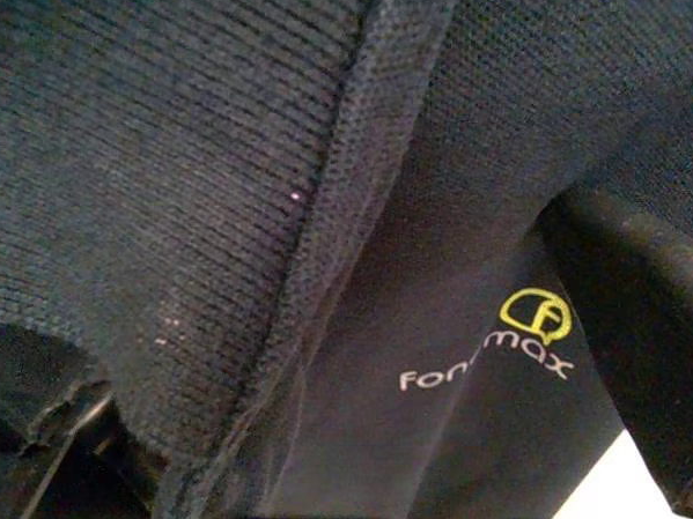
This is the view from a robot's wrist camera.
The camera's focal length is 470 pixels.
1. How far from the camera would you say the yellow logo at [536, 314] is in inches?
4.8 inches
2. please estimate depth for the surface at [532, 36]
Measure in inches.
2.7 inches
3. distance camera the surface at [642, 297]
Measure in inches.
2.9 inches
